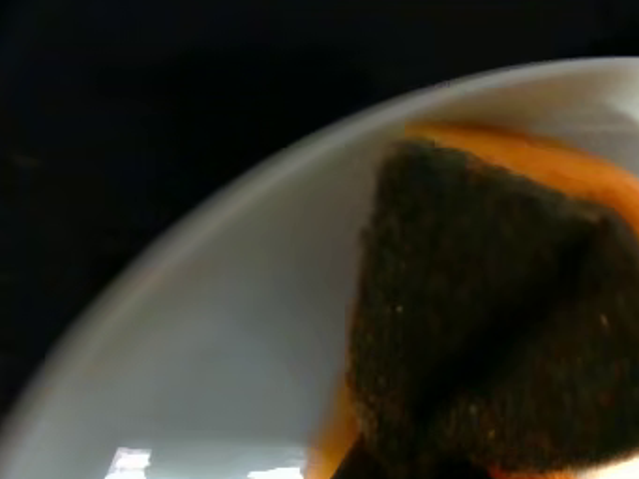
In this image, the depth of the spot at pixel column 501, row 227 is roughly 3.3 in.
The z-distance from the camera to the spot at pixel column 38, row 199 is 3.7 in.
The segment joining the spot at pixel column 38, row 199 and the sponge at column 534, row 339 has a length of 2.9 in.
